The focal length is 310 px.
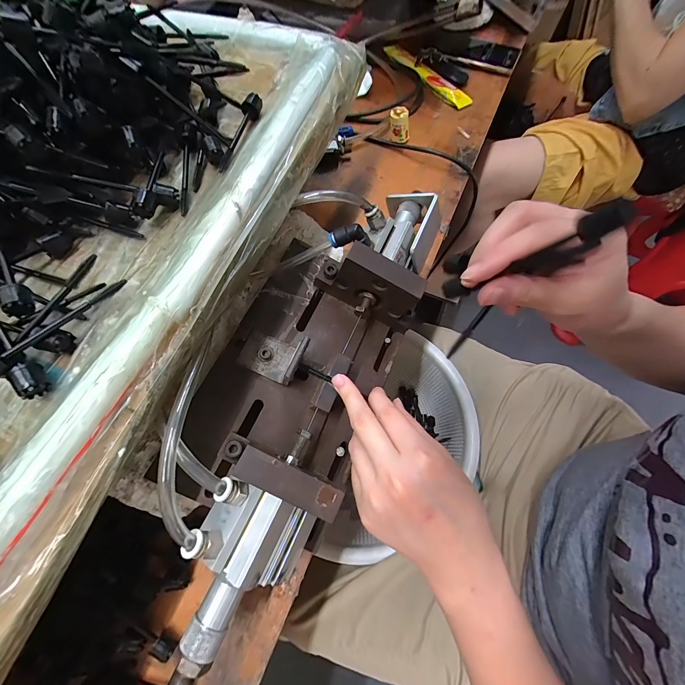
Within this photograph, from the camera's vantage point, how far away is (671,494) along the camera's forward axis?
0.664 ft

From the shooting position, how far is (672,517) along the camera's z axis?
0.654ft

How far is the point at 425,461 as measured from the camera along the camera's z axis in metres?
0.181

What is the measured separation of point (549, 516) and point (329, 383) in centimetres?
28.0

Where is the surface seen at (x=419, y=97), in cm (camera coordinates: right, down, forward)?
(12.7, -40.4, 50.8)

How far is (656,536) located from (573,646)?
0.498 ft

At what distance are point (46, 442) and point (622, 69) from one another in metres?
0.954

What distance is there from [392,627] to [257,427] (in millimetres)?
332

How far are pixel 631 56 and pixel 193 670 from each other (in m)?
0.984

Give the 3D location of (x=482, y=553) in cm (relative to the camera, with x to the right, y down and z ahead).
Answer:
(8.5, 12.8, 18.7)

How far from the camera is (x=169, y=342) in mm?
186

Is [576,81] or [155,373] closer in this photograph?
[155,373]

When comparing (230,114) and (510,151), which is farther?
(510,151)

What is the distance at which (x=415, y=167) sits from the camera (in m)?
0.449

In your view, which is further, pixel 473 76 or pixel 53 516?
pixel 473 76

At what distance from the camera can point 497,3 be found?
0.582 meters

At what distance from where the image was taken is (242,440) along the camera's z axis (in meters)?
0.237

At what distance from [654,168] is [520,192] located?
0.870ft

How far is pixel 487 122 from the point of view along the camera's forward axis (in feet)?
1.545

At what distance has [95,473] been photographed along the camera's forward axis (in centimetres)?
16.2

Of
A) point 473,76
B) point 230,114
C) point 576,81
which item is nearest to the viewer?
point 230,114

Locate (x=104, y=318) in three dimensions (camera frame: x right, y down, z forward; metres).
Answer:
(-0.153, -0.016, 0.198)

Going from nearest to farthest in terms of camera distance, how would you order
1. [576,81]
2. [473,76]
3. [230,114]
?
[230,114], [473,76], [576,81]
